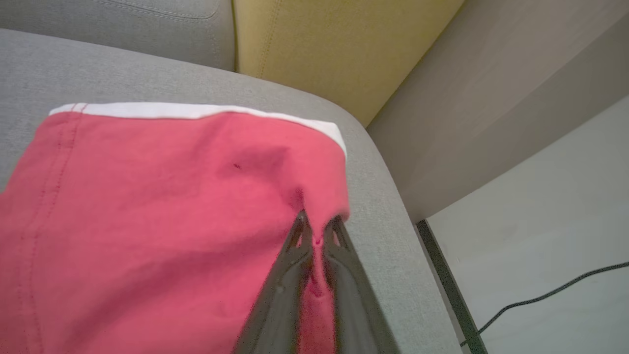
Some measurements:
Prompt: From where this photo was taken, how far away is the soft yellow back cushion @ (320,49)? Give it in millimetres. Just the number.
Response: 379

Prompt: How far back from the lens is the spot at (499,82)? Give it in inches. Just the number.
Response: 14.3

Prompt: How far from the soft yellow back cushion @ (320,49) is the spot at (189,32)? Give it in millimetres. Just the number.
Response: 207

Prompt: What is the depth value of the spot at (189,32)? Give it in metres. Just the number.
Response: 0.372

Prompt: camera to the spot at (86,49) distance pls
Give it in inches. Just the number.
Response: 8.8

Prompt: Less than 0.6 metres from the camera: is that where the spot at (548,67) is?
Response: Yes

